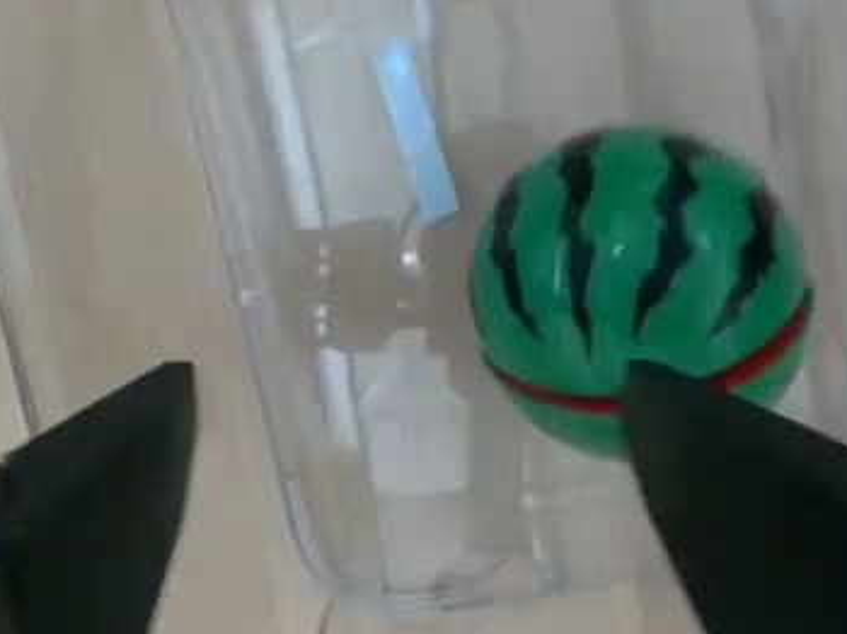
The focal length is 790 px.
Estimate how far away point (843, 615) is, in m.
0.067
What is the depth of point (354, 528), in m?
0.206
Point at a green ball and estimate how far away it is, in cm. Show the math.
Pixel: (637, 262)
Edge pixels: (478, 333), (794, 232)
Apparent size = sqrt((794 - 478)^2 + (333 - 232)^2) = 332 px
True size ≈ 5.9 cm
Depth = focal length * true size / apparent size = 790 * 5.9 / 332 = 14.0 cm
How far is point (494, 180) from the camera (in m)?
0.191
